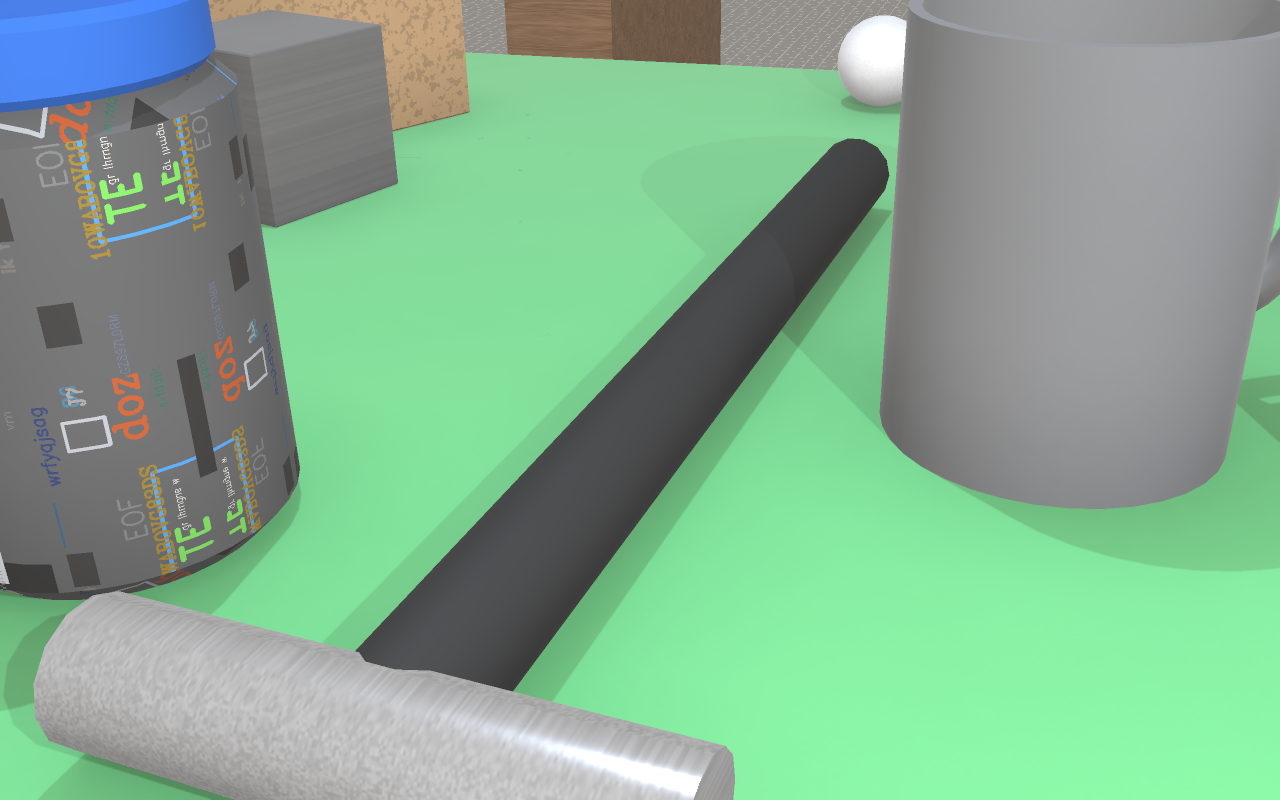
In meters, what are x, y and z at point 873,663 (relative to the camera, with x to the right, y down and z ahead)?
(0.043, 0.048, 0.240)

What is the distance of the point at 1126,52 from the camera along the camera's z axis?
0.24m

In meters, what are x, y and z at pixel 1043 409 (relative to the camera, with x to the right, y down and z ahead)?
(0.086, 0.002, 0.277)

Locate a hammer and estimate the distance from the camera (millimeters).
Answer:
(472,605), 217 millimeters

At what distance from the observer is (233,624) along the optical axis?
21.3 cm

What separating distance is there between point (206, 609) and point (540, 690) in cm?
7.3

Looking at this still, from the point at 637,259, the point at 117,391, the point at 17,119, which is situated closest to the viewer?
the point at 17,119

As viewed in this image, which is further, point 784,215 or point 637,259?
point 637,259

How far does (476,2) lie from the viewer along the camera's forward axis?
4.43 meters

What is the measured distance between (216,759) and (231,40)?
0.33m

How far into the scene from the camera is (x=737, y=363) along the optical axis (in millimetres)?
318

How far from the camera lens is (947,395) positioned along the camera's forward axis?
290mm

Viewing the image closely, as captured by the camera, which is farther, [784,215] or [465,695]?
[784,215]

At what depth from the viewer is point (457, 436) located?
1.055 ft

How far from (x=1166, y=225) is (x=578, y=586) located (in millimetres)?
135

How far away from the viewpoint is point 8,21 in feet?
0.70

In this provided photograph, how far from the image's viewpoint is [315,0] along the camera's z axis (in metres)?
0.53

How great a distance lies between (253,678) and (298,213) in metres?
0.30
